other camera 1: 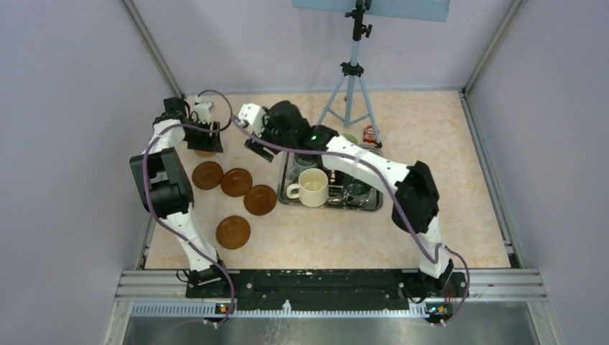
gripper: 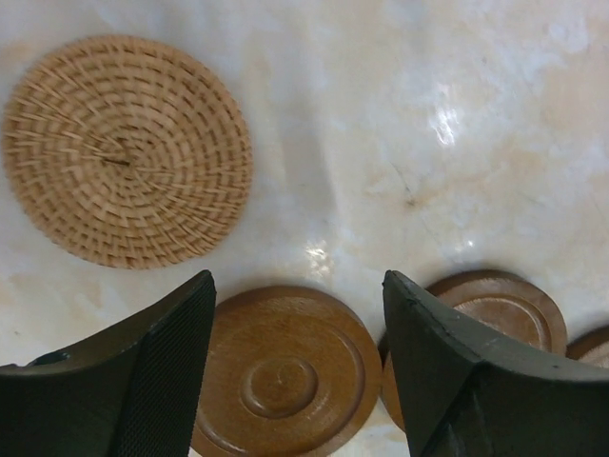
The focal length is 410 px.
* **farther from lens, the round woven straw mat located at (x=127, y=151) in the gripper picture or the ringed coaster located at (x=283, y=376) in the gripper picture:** The ringed coaster
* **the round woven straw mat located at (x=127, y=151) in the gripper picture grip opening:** 9.8 cm
